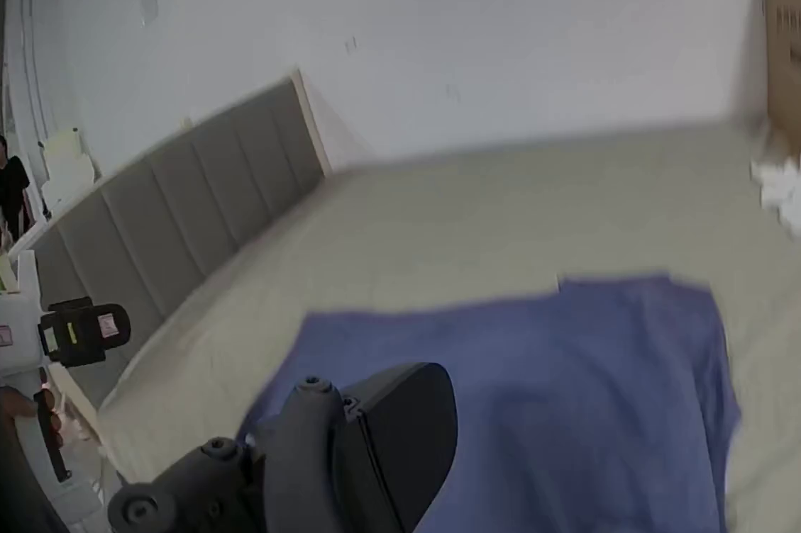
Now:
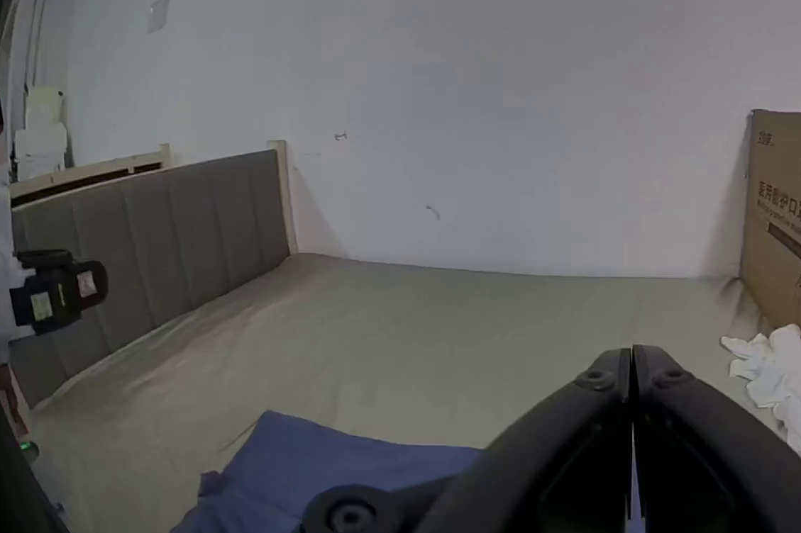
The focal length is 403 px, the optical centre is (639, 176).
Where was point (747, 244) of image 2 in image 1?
[772, 79]
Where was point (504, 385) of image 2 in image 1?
[535, 235]
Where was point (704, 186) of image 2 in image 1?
[721, 23]
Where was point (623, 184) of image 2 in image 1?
[637, 30]
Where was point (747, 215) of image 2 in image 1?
[768, 49]
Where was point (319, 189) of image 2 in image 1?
[339, 103]
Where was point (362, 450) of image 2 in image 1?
[400, 321]
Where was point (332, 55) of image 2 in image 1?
out of view
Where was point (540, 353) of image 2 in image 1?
[570, 201]
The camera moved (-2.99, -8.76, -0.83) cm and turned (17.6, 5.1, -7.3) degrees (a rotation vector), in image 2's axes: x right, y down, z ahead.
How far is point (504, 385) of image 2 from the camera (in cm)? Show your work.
In image 1: (535, 235)
Lens distortion: too large to triangulate
Depth ≈ 61.4 cm
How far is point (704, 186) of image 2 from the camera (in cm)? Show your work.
In image 1: (721, 23)
Lens distortion: too large to triangulate
Depth ≈ 114.2 cm
